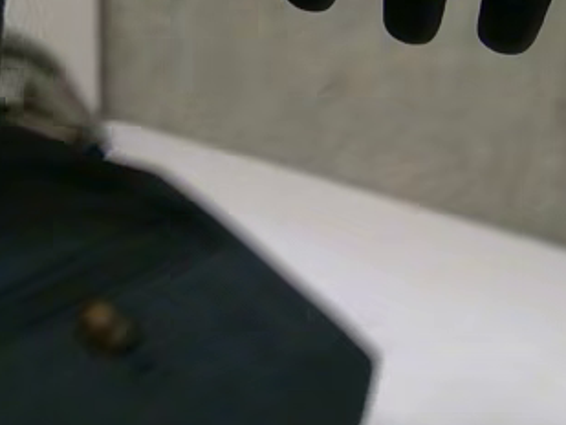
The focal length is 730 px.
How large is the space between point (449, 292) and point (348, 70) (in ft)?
1.02

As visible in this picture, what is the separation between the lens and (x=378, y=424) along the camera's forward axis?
328 millimetres

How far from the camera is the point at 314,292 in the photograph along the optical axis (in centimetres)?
46.9

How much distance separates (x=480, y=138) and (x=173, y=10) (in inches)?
15.91

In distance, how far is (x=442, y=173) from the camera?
0.69 metres

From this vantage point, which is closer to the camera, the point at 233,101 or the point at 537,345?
the point at 537,345

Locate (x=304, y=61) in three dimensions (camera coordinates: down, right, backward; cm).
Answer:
(-15.3, 2.2, -76.2)

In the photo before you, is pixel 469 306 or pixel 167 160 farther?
pixel 167 160

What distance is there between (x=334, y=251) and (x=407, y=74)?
22.6 centimetres

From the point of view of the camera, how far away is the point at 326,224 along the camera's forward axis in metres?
0.62

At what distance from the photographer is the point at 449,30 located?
2.157 ft

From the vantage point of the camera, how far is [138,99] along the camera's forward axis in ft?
3.06

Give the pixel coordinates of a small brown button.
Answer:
[108, 326]

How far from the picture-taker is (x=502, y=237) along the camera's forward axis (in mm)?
637

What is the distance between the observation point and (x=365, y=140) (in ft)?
2.41

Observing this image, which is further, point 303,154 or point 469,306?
point 303,154

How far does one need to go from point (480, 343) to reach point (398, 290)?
0.267 feet

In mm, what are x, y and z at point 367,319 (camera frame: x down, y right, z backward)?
(66, 52, -438)
